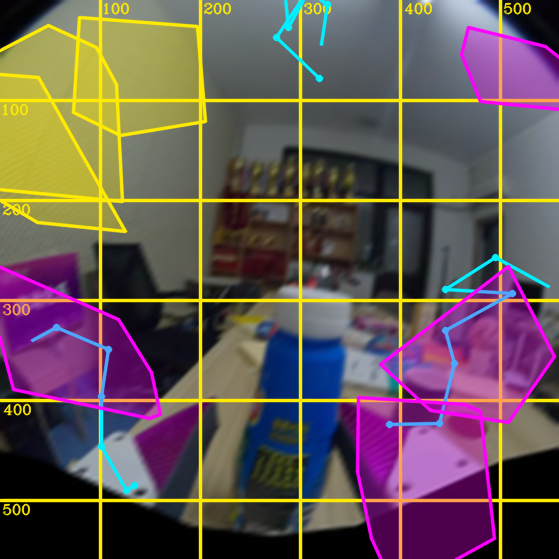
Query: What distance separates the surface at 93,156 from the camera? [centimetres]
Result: 111.9cm
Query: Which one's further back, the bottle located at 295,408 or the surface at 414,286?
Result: The surface at 414,286
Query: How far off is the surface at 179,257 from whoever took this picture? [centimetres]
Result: 253.8cm
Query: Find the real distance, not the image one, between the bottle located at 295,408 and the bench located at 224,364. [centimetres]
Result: 46.4cm
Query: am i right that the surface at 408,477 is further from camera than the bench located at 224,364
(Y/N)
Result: N
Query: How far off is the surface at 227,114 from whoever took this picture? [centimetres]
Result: 293.6cm
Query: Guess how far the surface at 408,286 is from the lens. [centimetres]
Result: 359.4cm
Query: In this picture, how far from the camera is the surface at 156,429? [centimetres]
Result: 9.3cm
